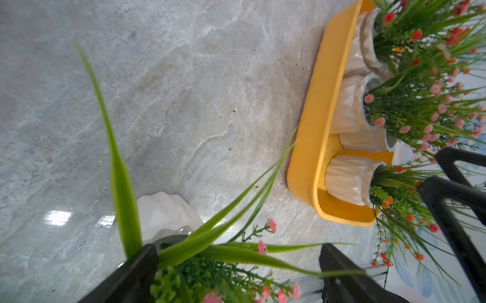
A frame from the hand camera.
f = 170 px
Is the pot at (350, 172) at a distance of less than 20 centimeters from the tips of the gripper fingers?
no
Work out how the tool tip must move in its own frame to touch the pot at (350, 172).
right by 21.0 centimeters, down by 8.5 centimeters, forward by 21.0 centimeters
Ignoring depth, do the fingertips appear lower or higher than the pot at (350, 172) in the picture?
lower
